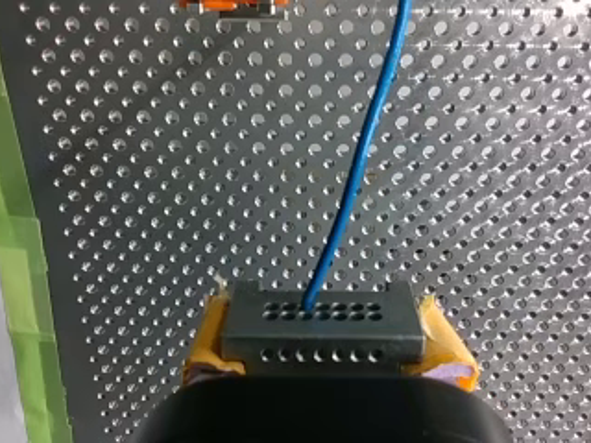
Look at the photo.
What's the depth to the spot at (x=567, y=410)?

18.3 in

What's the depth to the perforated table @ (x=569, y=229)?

15.8 in

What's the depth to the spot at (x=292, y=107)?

15.1 in

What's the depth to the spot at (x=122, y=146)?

16.1 in

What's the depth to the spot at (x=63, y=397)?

19.9 in

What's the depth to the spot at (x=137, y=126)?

15.7 in

